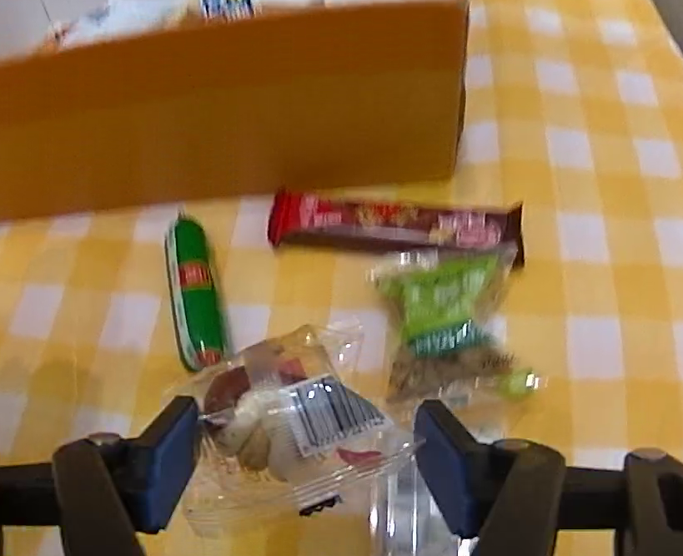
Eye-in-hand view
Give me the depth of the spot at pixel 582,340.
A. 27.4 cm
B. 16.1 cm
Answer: A. 27.4 cm
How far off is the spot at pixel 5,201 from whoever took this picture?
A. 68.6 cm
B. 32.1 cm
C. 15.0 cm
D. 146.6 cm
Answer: B. 32.1 cm
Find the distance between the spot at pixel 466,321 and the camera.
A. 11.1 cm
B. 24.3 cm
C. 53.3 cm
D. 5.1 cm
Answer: B. 24.3 cm
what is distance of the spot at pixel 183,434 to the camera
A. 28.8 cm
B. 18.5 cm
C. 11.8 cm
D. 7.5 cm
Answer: C. 11.8 cm
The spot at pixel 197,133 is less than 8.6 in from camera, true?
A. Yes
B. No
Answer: B. No
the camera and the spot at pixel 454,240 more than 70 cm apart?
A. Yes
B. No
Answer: B. No
